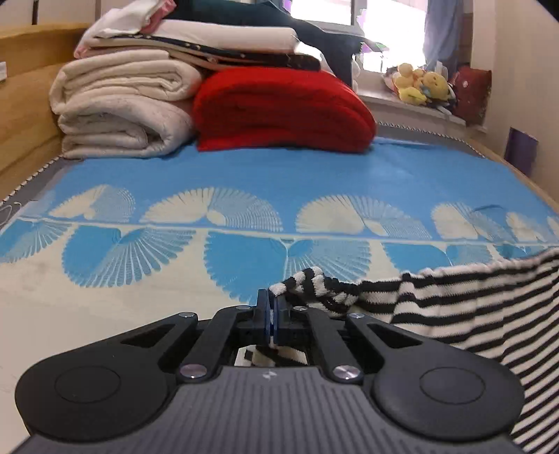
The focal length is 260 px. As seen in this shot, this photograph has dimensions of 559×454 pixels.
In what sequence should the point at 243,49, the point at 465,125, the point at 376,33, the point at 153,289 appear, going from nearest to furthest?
1. the point at 153,289
2. the point at 243,49
3. the point at 465,125
4. the point at 376,33

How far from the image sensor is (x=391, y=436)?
3.6 centimetres

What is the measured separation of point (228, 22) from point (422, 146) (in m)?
0.907

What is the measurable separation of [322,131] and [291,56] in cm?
27.6

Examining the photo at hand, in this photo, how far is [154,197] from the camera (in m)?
0.537

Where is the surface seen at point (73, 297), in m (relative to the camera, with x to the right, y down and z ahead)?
(-0.301, 0.097, 0.299)

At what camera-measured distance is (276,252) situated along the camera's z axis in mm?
409

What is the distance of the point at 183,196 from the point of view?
0.540 metres

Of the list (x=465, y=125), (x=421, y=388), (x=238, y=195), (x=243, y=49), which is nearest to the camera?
(x=421, y=388)

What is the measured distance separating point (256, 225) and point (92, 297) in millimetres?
304

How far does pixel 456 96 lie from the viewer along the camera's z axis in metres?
1.135

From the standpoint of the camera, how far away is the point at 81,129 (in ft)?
2.244

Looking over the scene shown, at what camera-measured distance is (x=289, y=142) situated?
0.778 meters

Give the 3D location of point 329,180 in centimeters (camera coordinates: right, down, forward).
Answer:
(14.1, -12.9, 62.6)

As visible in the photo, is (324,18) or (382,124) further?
(324,18)

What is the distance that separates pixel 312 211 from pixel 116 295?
1.253 ft

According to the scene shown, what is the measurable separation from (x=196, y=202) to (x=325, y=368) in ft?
1.640

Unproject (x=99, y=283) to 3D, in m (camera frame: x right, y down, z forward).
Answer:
(-0.265, 0.077, 0.329)

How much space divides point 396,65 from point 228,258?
1963 millimetres

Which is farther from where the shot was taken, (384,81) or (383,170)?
(384,81)

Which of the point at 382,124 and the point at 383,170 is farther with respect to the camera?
the point at 382,124

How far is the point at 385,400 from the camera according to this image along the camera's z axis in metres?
0.047

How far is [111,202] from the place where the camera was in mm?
516
